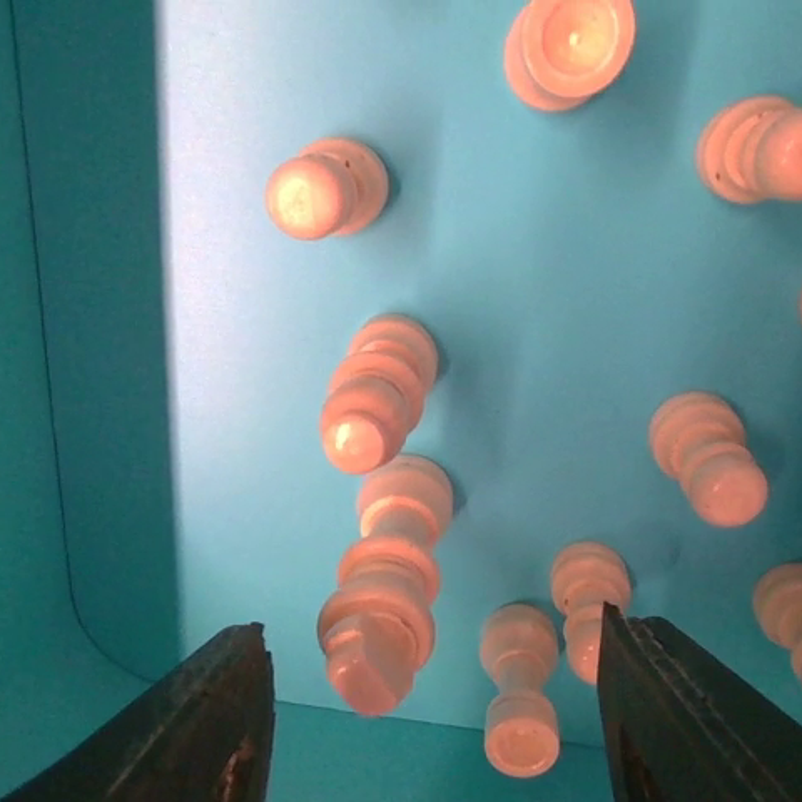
How far forward of the tool tip is the pawn at (769, 142), along the tool axis?
27 millimetres
how far sideways is the pawn at (769, 142) from the tool tip
right by 40 millimetres
